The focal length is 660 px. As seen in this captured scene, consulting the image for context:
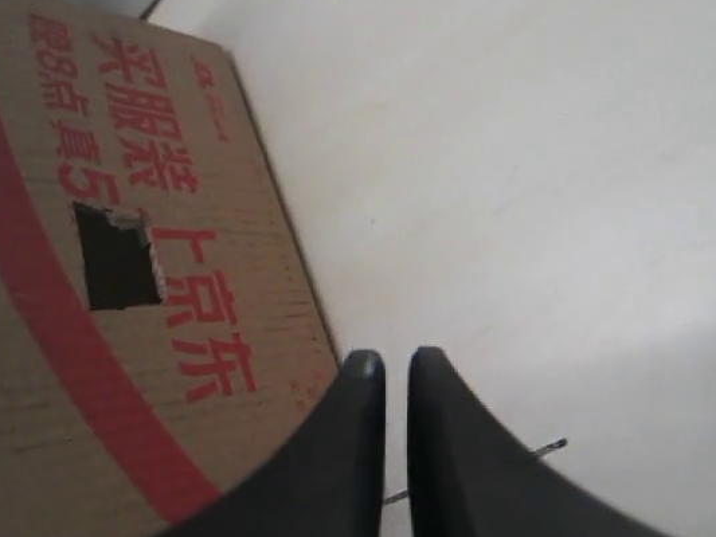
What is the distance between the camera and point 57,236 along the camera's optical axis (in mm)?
255

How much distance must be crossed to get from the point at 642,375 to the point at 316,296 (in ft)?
0.538

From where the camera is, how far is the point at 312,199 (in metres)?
0.342

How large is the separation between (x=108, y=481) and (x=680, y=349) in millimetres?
199

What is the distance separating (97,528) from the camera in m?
0.224

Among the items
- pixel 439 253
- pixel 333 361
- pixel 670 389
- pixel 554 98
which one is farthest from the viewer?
pixel 333 361

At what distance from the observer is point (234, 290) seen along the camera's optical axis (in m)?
0.309

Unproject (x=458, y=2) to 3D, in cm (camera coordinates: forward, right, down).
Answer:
(28.6, 4.4, -11.7)

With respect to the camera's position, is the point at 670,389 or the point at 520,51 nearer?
the point at 670,389

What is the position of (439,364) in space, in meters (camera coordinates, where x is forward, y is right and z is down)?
(0.110, 0.014, 0.016)

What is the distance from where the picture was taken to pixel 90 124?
0.288 m

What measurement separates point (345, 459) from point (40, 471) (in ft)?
0.578

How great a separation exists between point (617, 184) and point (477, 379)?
0.095 m

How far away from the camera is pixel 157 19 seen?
0.442 meters

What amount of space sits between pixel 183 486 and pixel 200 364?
4.9cm

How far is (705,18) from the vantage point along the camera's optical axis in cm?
22.1

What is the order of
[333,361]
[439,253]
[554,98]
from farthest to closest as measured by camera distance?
[333,361]
[439,253]
[554,98]

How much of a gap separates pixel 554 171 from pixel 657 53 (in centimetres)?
5.4

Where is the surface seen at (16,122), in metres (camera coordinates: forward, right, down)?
(0.262, -0.133, -0.057)

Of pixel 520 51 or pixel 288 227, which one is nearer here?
pixel 520 51

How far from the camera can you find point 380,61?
0.314 metres

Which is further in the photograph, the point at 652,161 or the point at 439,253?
the point at 439,253

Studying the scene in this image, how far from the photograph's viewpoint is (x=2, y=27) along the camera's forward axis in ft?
0.900
